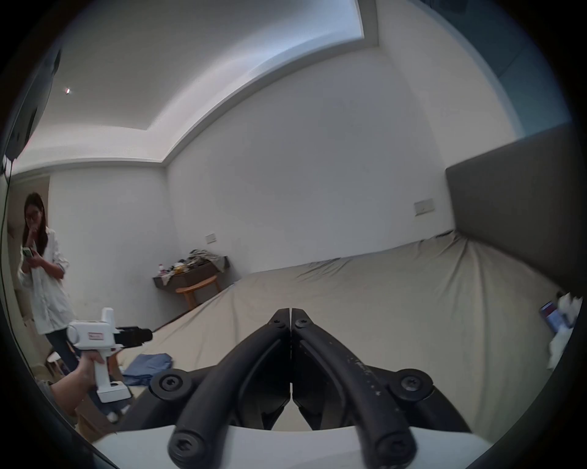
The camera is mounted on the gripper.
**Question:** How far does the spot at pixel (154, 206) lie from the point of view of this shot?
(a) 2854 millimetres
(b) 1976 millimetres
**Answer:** b

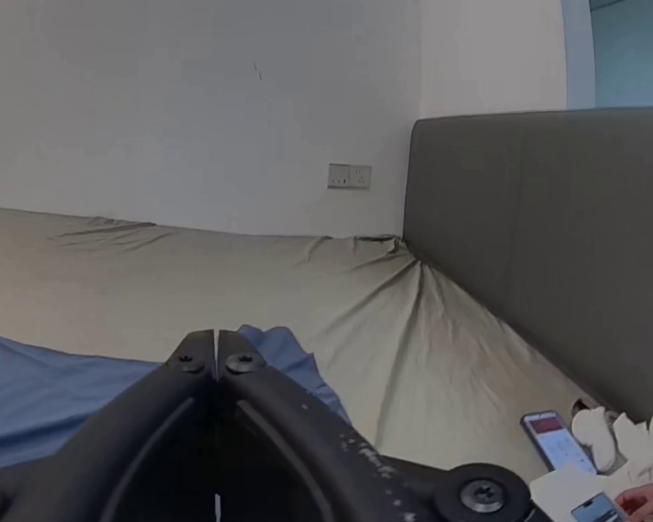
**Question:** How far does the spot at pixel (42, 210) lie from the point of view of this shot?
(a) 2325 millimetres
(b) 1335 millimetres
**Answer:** b

